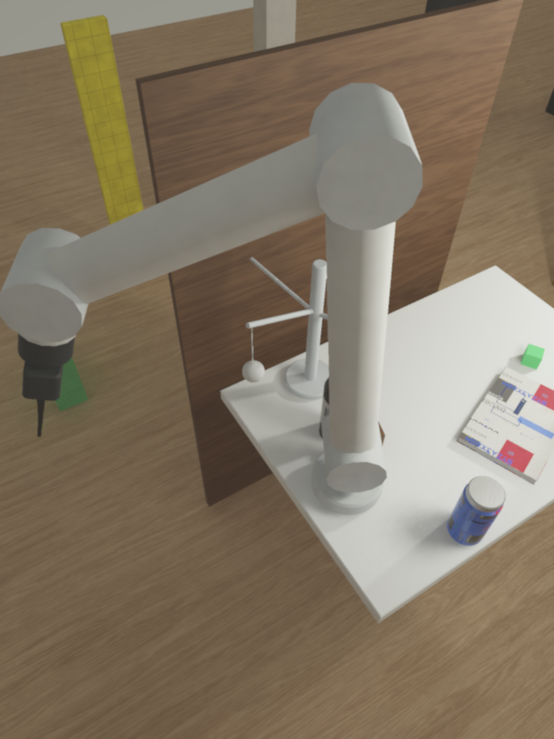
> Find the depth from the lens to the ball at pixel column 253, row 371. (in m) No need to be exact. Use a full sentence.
The range from the camera to the ball at pixel column 253, row 371 is 1.0 meters.
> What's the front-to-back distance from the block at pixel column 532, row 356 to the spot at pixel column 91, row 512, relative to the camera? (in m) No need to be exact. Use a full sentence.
The depth gap between the block at pixel column 532, row 356 and the farther spot at pixel column 91, row 512 is 0.6 meters.
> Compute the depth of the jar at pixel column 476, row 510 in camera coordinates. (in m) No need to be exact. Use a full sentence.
The z-distance from the camera to the jar at pixel column 476, row 510 is 0.9 meters.
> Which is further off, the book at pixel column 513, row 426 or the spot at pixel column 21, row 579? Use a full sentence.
Out of the book at pixel column 513, row 426 and the spot at pixel column 21, row 579, the one further from the camera is the spot at pixel column 21, row 579.
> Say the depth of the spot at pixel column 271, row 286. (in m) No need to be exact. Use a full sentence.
In camera coordinates, the spot at pixel column 271, row 286 has a depth of 1.3 meters.
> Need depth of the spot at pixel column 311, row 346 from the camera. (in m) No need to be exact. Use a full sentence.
In this image, the depth of the spot at pixel column 311, row 346 is roughly 1.1 meters.
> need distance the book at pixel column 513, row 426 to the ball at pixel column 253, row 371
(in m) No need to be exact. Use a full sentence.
The book at pixel column 513, row 426 and the ball at pixel column 253, row 371 are 0.5 meters apart.
